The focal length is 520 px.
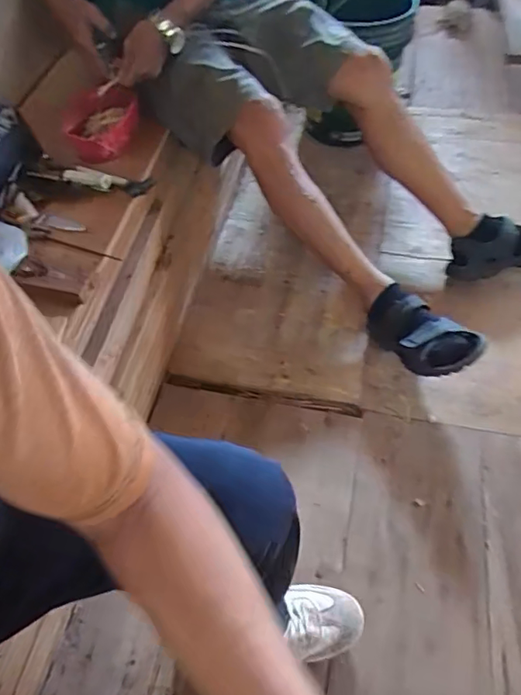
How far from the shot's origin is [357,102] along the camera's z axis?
3.617 ft

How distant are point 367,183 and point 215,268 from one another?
46.3 cm

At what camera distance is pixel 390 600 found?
2.596ft

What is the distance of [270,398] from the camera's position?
1016 mm

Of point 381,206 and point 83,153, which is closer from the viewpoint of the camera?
point 83,153

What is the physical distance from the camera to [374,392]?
1.008 metres

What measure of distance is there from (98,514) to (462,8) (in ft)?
7.912

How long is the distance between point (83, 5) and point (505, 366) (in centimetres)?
107.1

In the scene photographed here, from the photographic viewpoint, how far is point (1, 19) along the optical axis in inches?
43.18

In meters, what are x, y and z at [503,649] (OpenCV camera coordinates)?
(0.350, 0.435, 0.747)

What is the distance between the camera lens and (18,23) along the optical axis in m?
1.075

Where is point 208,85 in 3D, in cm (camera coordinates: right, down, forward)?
(-9.9, -50.3, 99.6)

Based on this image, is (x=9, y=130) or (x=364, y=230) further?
(x=364, y=230)

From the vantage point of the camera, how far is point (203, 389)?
1.042 metres

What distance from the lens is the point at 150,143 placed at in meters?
1.012

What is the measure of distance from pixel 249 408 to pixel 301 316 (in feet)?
0.831

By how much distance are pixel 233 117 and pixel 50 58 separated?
1.323 feet

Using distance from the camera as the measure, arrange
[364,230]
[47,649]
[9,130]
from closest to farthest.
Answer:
1. [47,649]
2. [9,130]
3. [364,230]

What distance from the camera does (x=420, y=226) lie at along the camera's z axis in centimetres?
130.2

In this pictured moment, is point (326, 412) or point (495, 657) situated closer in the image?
point (495, 657)

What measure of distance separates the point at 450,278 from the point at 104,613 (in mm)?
943

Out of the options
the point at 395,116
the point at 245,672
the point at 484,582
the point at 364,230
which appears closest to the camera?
the point at 245,672

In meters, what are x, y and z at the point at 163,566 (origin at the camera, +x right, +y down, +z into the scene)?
(-0.060, 0.136, 0.322)
